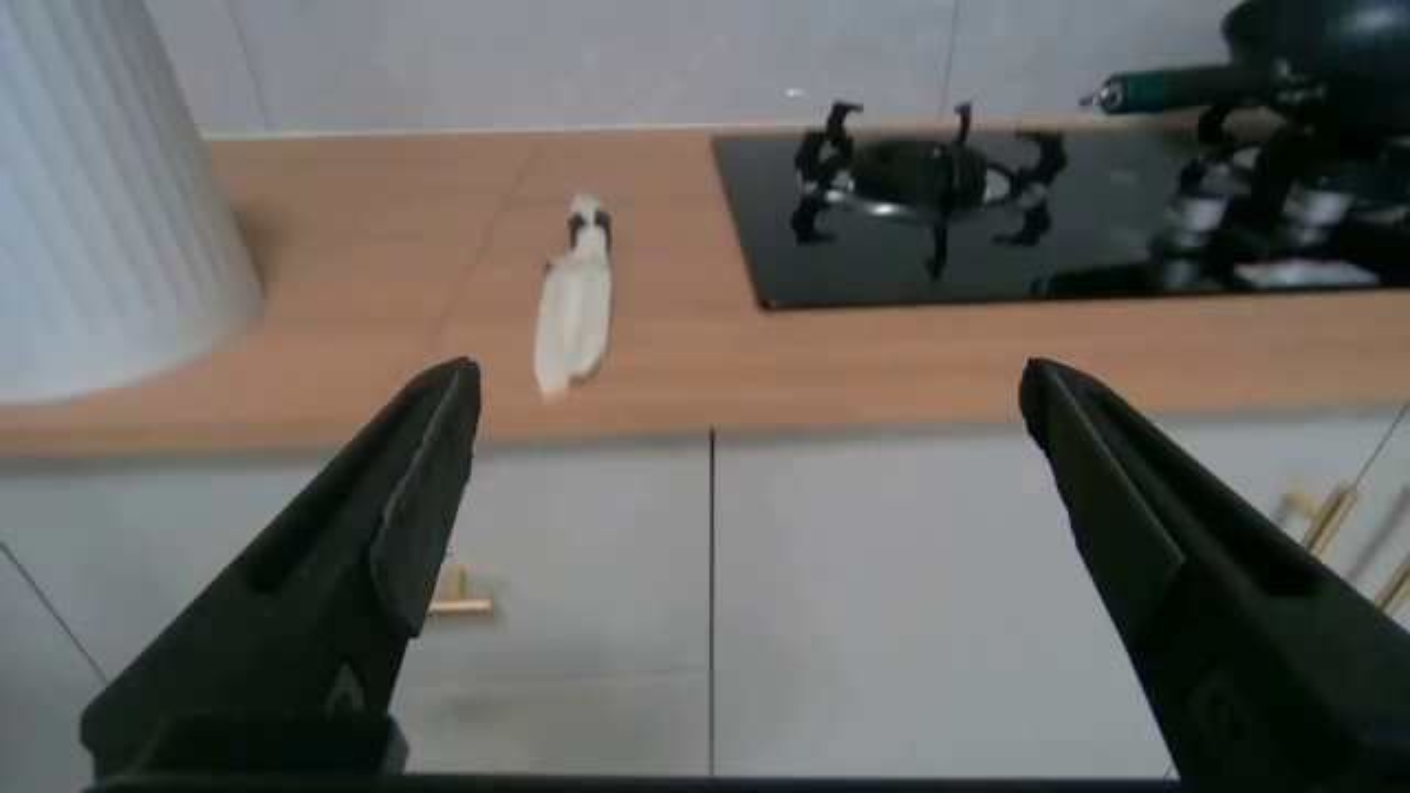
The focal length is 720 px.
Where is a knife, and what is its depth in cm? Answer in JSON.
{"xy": [573, 320], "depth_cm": 36.4}
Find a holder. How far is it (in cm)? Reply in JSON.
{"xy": [100, 199], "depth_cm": 34.3}
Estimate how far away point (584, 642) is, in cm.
51.9
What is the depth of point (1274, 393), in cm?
37.3
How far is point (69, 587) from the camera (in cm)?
42.8
